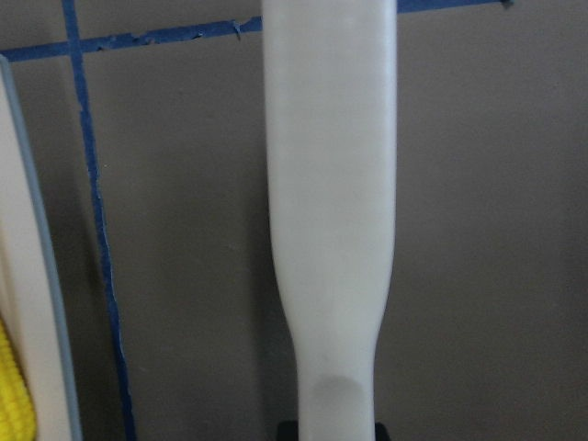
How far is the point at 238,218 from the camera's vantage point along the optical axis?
1.104ft

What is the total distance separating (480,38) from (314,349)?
27.4 cm

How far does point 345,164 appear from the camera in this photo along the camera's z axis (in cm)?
11.0

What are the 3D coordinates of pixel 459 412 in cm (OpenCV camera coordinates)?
(13.4, 15.8, 34.5)

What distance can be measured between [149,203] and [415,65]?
9.01 inches

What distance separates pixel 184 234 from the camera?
343mm

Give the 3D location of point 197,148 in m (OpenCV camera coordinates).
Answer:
(-0.076, -0.055, 0.330)

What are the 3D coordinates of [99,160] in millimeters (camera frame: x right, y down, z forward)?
(-156, -47, 339)

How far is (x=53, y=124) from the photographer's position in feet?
1.107

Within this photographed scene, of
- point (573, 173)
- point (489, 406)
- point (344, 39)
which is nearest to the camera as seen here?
point (344, 39)

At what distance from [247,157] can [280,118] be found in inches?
8.57

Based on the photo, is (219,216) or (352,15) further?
(219,216)

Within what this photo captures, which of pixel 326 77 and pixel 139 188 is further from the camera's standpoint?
pixel 139 188

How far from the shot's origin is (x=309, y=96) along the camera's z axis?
0.359ft

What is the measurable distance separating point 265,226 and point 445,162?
14.4 centimetres

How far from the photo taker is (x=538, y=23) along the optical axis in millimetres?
294

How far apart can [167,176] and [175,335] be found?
0.438ft

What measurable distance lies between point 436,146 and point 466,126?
2.5 cm

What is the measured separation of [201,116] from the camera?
0.326 m

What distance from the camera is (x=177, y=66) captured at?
1.055 feet

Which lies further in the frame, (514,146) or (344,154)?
(514,146)

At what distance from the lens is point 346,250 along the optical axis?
113mm

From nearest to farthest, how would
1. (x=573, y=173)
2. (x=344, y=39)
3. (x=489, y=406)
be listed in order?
(x=344, y=39) < (x=573, y=173) < (x=489, y=406)
